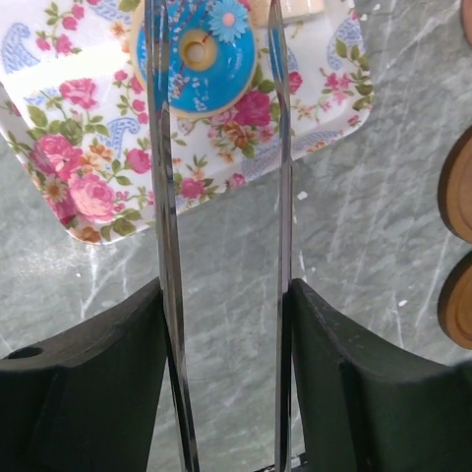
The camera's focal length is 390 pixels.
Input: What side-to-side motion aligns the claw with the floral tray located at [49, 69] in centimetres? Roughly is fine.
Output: 11 to the left
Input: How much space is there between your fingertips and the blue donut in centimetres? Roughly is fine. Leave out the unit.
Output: 13
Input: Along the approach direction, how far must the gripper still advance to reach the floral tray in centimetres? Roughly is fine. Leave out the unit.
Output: 12
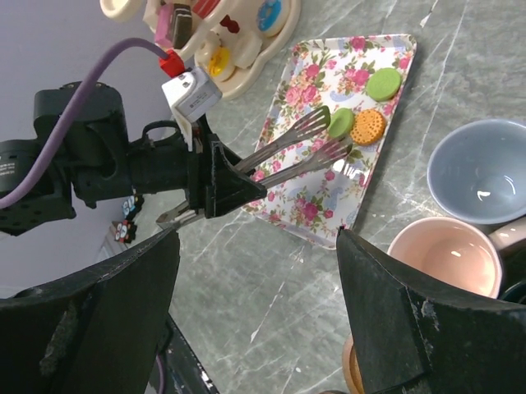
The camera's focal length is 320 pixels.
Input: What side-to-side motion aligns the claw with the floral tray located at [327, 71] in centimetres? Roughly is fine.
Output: 9 to the right
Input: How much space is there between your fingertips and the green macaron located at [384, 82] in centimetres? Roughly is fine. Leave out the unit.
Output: 36
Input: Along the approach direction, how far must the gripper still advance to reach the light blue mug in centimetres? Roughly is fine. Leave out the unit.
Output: 13
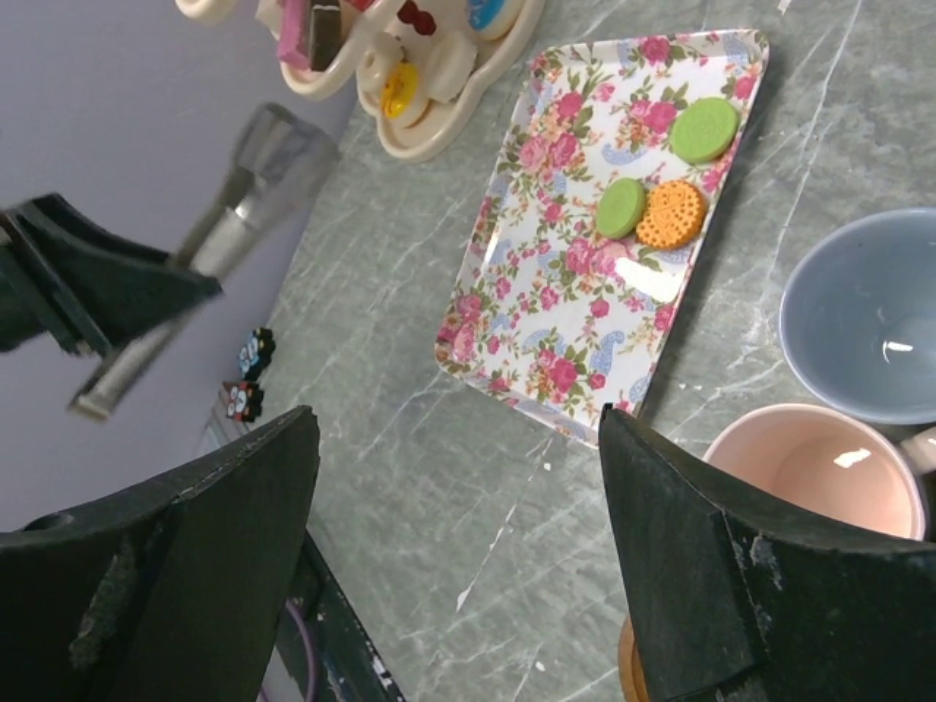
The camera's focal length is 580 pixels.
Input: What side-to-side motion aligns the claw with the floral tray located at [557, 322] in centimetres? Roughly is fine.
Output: 7 to the right
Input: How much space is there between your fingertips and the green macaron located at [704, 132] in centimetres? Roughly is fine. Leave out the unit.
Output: 33
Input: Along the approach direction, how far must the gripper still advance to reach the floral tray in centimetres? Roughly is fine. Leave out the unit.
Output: 22
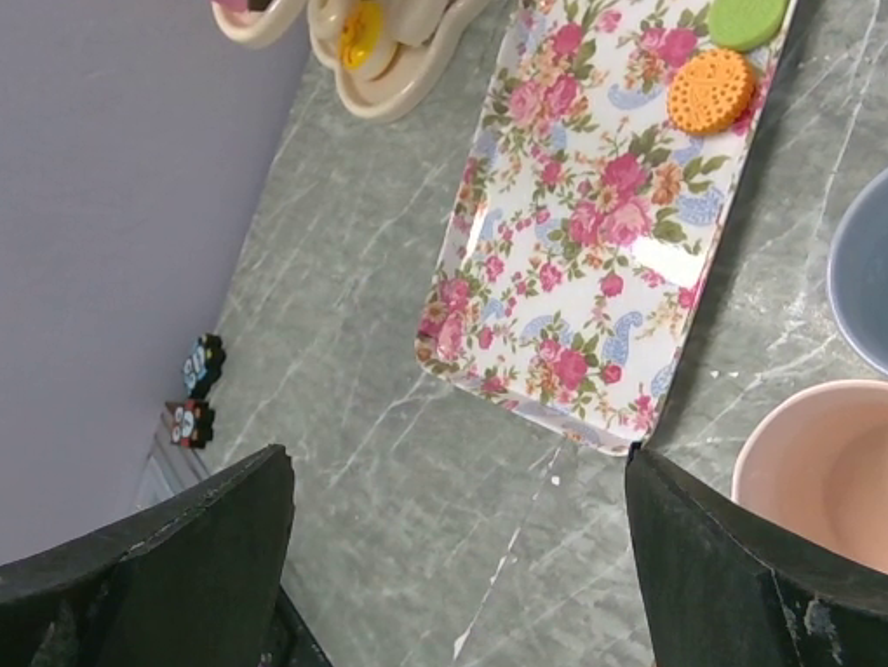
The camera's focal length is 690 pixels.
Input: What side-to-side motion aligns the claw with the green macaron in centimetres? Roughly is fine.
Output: 15 to the right
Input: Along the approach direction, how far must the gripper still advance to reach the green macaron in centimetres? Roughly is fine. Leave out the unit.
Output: 31
